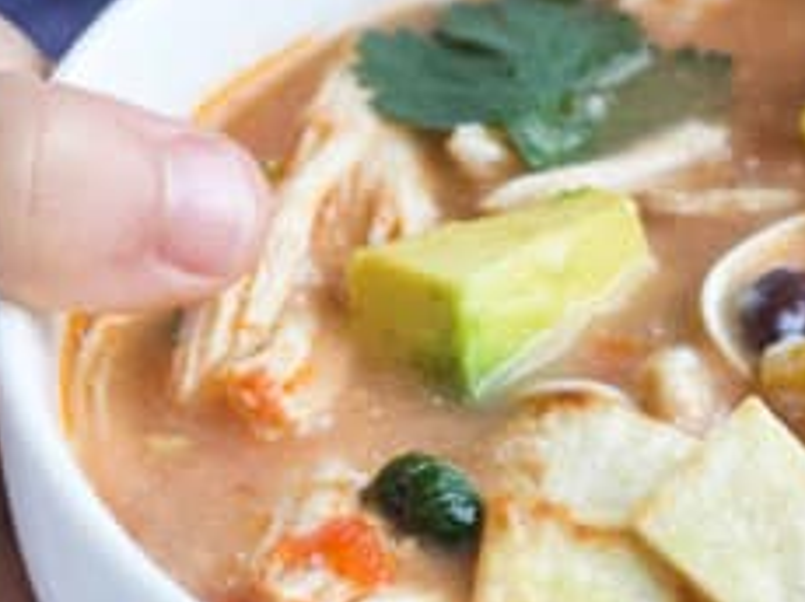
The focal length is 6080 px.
the avocado chunk near (495,285) real-world length ... 0.030 metres
